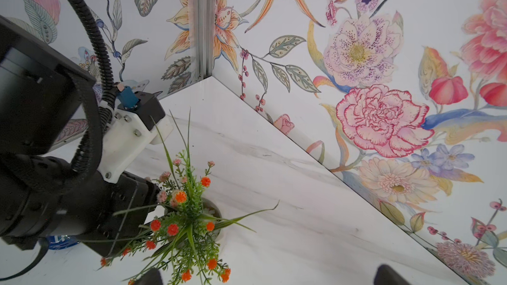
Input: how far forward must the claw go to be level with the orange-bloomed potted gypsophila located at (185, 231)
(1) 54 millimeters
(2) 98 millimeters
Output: 2
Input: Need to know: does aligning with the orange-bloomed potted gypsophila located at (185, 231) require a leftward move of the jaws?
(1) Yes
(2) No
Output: 1
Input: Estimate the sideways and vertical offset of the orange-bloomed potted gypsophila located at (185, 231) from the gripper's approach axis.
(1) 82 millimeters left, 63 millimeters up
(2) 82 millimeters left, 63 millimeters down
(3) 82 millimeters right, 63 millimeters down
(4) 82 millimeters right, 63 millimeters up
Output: 2
